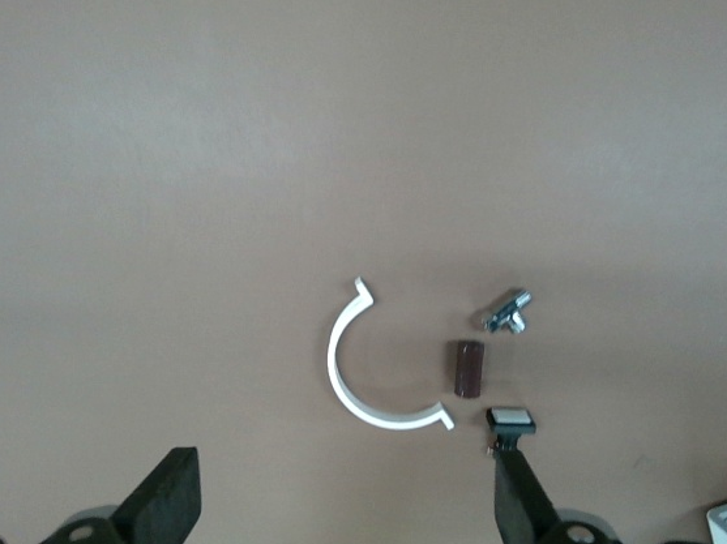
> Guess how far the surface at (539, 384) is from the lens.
Roughly 0.584m.
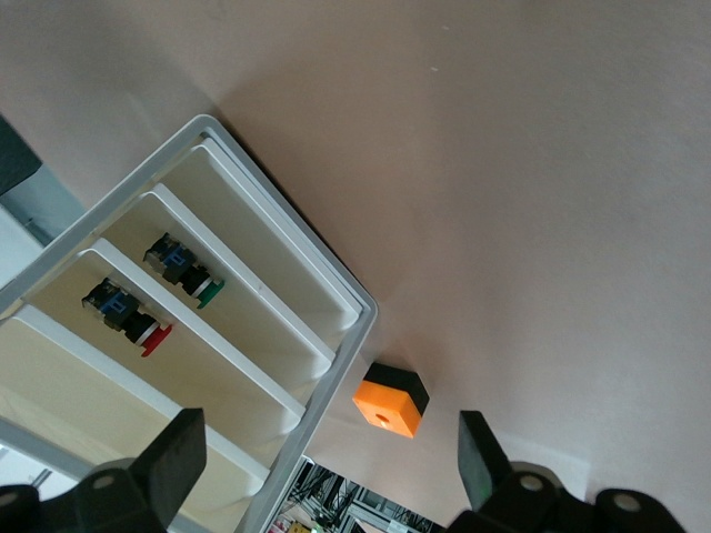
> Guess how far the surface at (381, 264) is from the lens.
Roughly 0.454m.
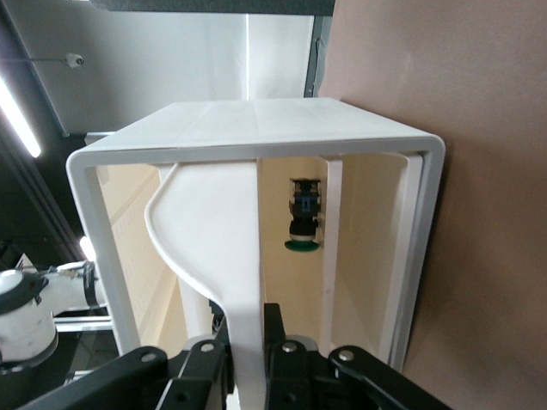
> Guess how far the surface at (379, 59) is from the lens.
Roughly 0.403m.
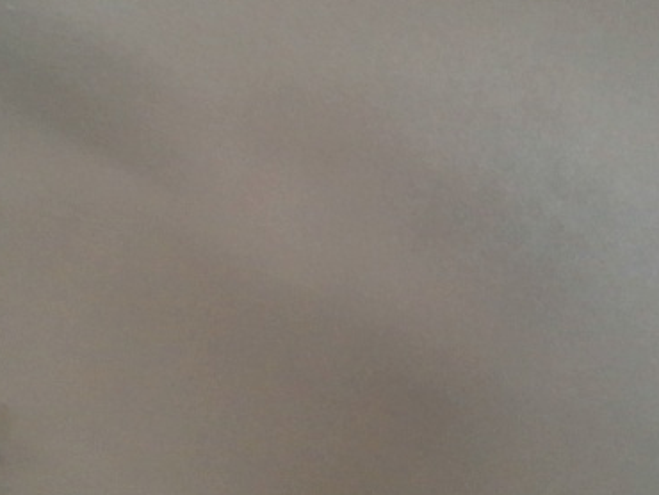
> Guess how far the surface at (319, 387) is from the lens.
Roughly 0.352m.
